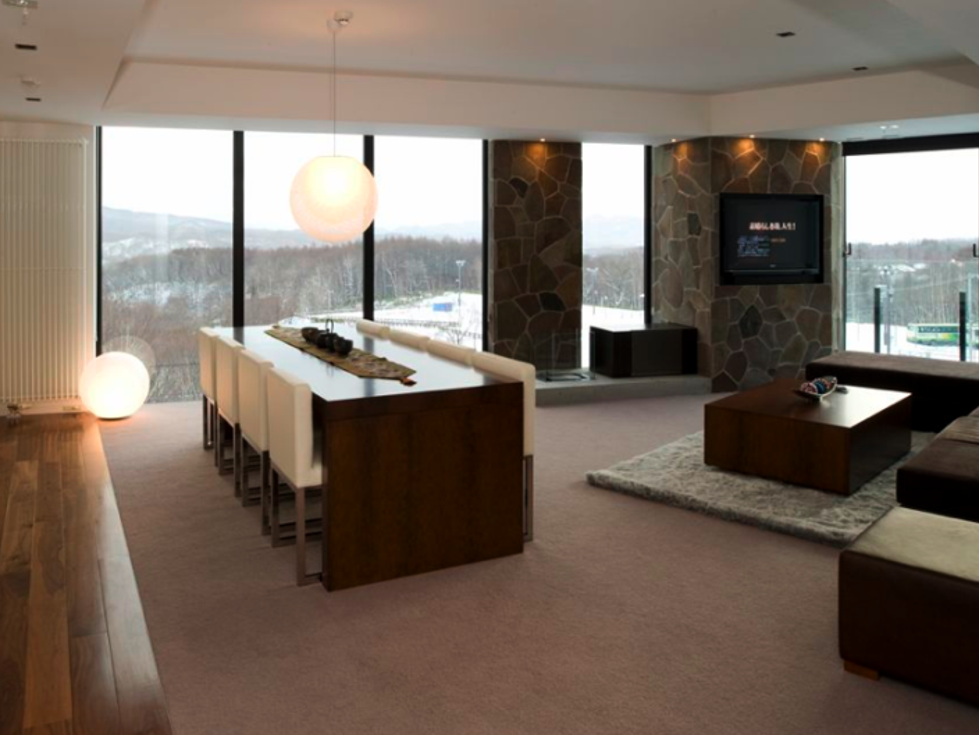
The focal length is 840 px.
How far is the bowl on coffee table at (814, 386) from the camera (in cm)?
492.2
